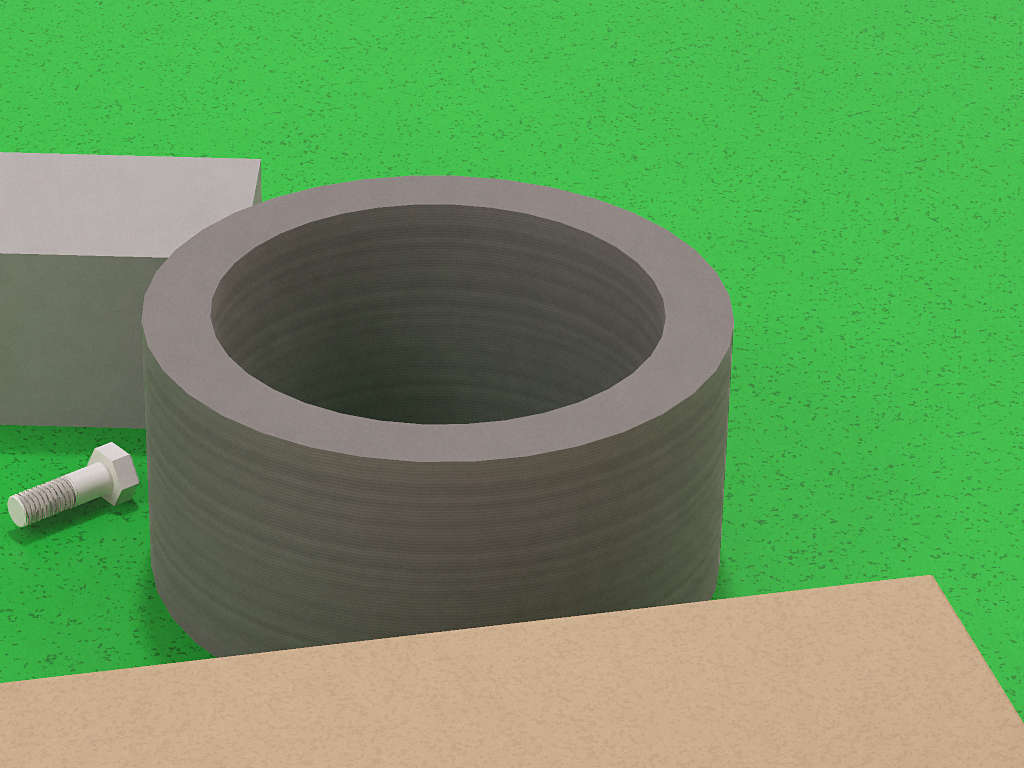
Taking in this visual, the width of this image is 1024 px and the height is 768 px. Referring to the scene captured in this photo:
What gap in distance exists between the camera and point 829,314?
67.7 cm

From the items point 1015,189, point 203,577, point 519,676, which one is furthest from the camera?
point 1015,189

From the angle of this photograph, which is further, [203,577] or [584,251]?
[584,251]

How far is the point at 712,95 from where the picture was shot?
763 millimetres

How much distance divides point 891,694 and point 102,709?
11.4cm

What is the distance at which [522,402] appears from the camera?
62.7cm

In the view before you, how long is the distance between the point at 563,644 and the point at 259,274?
0.115 meters

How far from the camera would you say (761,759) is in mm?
489

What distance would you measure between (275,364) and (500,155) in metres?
0.138

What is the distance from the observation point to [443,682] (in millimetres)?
504

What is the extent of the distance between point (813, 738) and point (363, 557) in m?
0.087

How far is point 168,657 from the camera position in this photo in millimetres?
571

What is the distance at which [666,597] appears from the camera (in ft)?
1.868

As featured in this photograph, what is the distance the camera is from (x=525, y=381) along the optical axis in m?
0.624

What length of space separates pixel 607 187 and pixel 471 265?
11.3 centimetres

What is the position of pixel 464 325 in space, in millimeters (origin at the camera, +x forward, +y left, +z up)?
(622, 9, 11)

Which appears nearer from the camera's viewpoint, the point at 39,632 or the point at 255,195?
the point at 39,632

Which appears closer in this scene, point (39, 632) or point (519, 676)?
point (519, 676)

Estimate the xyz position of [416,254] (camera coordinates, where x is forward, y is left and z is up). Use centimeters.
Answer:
(61.5, 1.7, 2.3)

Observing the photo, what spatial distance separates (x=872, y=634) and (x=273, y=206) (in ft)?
0.489

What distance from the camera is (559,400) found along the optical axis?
62.2cm

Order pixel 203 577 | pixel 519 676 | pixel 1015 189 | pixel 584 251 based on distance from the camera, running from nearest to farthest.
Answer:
1. pixel 519 676
2. pixel 203 577
3. pixel 584 251
4. pixel 1015 189

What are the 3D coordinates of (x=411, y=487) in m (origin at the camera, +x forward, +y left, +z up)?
(0.537, 0.016, -0.016)
